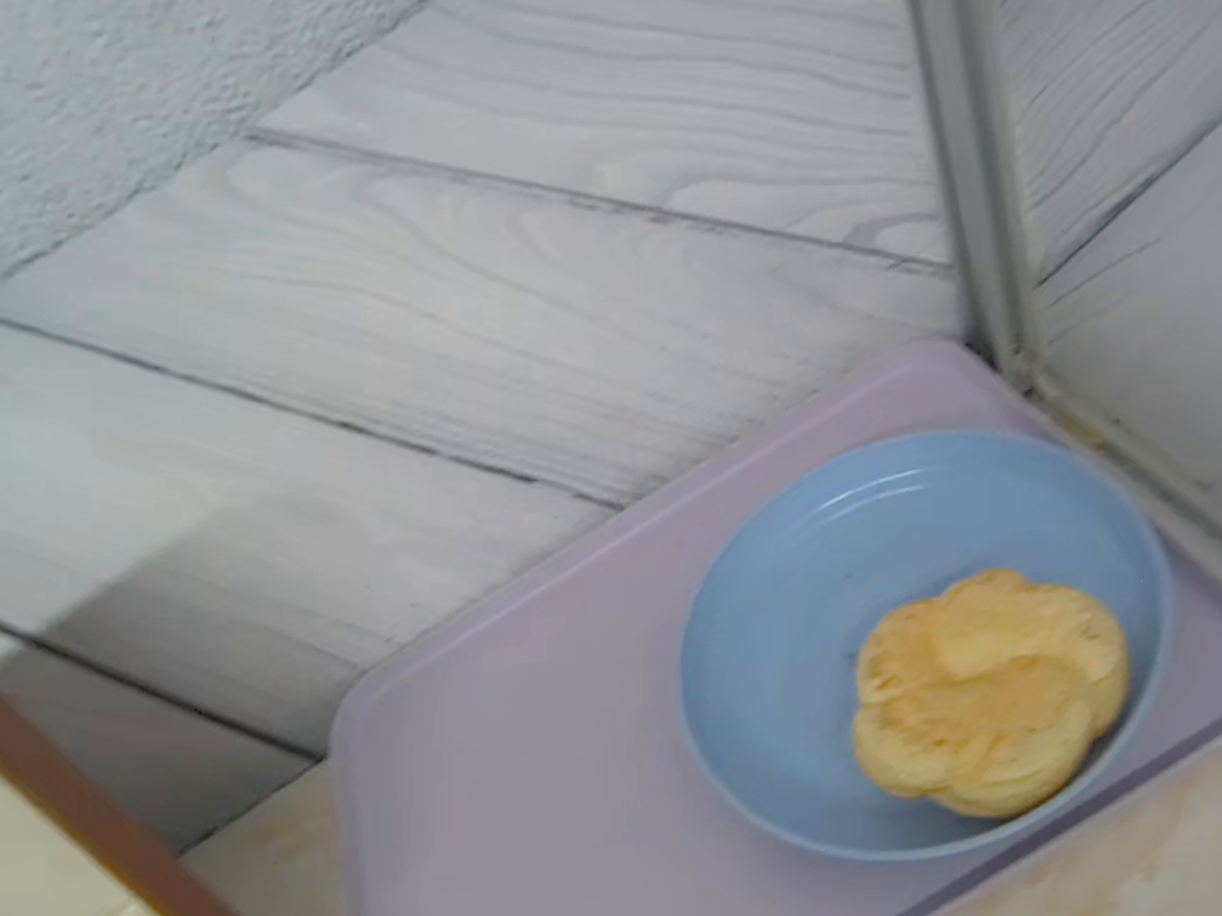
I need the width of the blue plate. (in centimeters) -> approximately 19.2cm
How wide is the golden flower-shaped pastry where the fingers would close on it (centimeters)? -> approximately 8.7cm
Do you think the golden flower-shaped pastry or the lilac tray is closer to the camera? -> the golden flower-shaped pastry
